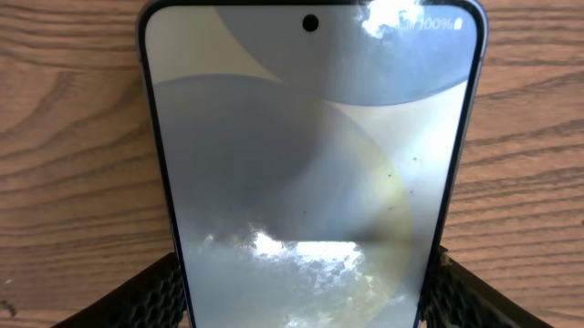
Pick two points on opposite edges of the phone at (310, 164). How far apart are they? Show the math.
Actual size ≈ 7.3 cm
Endpoints: (160, 164), (456, 164)
Apparent size = 456 - 160 = 296 px
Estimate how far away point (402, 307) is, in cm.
9.0
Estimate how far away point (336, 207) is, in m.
0.076
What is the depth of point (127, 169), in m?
0.126
